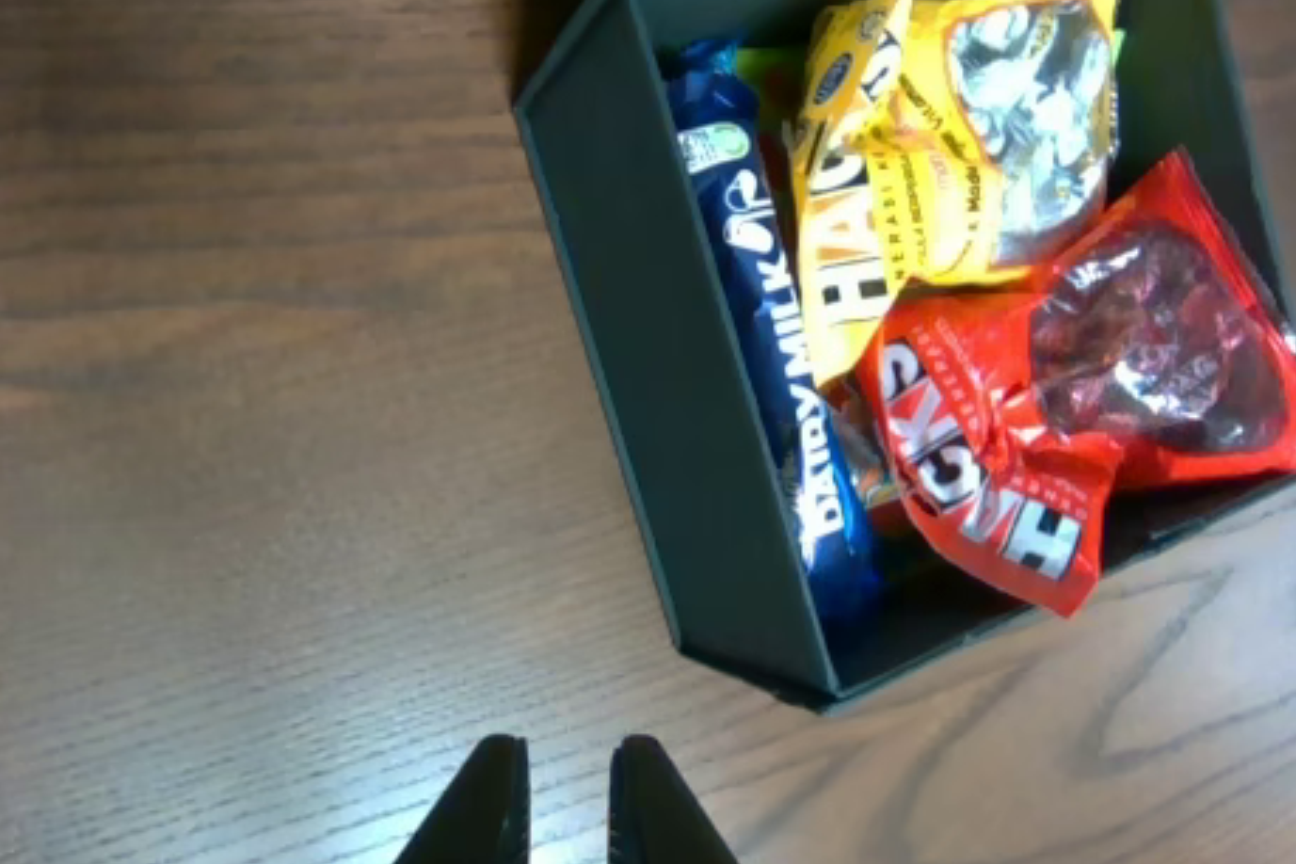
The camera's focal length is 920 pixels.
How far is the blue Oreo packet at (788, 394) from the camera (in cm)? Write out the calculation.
Physical size ≈ 17.0 cm
Edge pixels: (699, 47), (846, 618)
Apparent size = √((846 − 699)² + (618 − 47)²) = 590 px
Depth = focal length × physical size / apparent size = 920 × 17.0 / 590 = 26.5 cm
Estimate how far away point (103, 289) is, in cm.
24.5
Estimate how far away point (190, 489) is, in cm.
25.1
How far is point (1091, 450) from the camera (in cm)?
28.4
